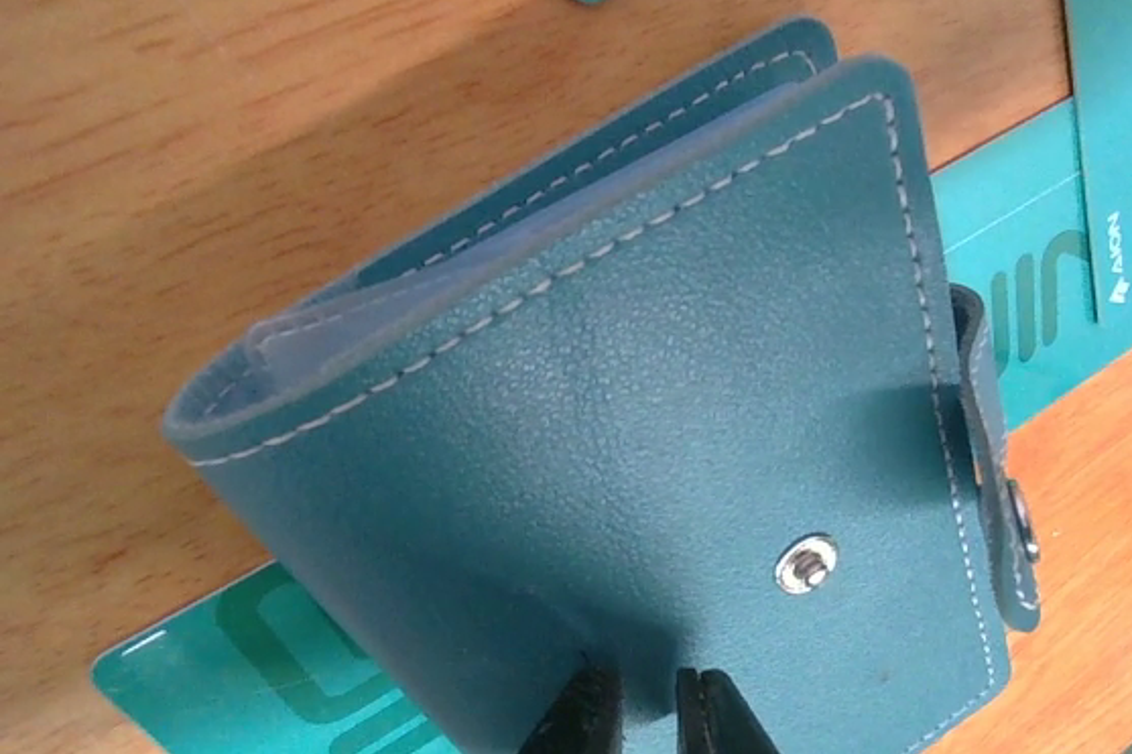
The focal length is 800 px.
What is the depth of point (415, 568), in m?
0.07
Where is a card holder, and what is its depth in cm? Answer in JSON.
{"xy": [610, 458], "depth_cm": 7.7}
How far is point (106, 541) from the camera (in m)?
0.08
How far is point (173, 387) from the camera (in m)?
0.07
